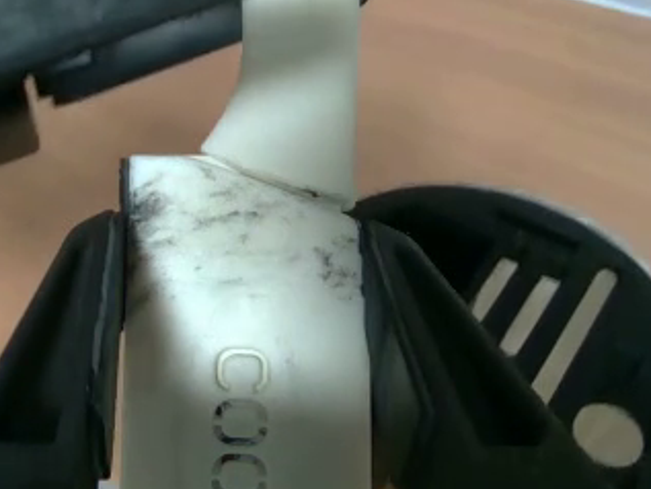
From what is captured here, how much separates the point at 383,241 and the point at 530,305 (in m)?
0.15

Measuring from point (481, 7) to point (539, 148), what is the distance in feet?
0.70

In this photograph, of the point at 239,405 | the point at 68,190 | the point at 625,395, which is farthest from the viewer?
the point at 68,190

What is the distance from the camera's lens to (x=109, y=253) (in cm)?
12.1

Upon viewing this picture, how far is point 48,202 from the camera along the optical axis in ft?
1.88

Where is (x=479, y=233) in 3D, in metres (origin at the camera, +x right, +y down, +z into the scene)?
(0.057, -0.004, 0.277)

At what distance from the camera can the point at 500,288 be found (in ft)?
0.88

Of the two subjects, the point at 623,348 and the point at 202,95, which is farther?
the point at 202,95

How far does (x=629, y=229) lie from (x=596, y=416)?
1.145ft

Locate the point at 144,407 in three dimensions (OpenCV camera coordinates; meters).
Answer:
(-0.033, 0.030, 0.117)

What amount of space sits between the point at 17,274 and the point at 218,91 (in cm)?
27.2

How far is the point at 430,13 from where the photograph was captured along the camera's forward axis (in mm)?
748

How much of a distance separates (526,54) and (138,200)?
0.63 meters

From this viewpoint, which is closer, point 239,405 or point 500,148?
point 239,405

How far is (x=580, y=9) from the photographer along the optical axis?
2.304 feet

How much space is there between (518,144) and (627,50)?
170 mm

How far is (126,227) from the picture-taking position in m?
0.13

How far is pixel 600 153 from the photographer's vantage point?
609 millimetres

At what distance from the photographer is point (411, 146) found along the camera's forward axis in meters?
0.61

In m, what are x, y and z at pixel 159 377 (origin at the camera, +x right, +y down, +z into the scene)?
(-0.031, 0.025, 0.121)

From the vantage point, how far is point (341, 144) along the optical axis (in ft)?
0.47

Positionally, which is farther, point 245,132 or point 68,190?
point 68,190

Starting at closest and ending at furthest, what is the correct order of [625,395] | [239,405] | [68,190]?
[239,405], [625,395], [68,190]
